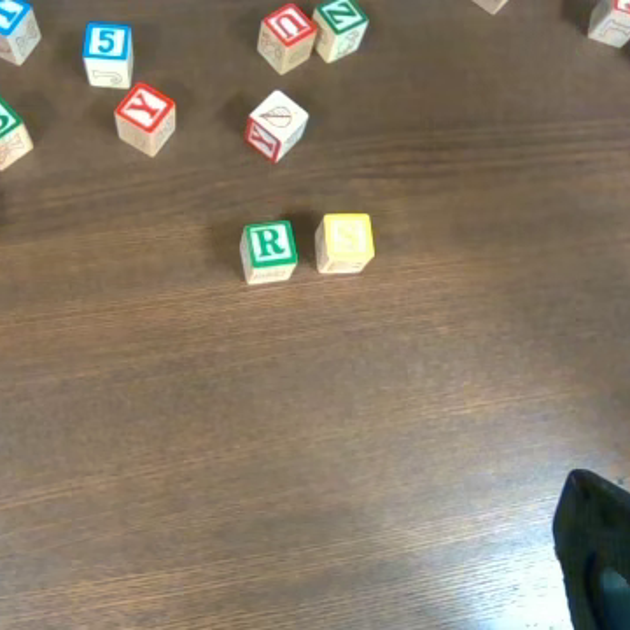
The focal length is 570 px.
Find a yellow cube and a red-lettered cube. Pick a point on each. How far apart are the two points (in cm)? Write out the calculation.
Yellow cube: pixel (347, 251), depth ≈ 36.2 cm
Red-lettered cube: pixel (287, 32), depth ≈ 40.5 cm
Gap in the image plane ≈ 16.5 cm
Depth gap = 40.5 - 36.2 = 4.3 cm
Straight-line distance = sqrt(gap in the image plane^2 + depth gap^2) = sqrt(16.5^2 + 4.3^2) = 17.1 cm
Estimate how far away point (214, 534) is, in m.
0.339
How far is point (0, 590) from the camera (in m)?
0.320
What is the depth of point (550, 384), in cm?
38.4
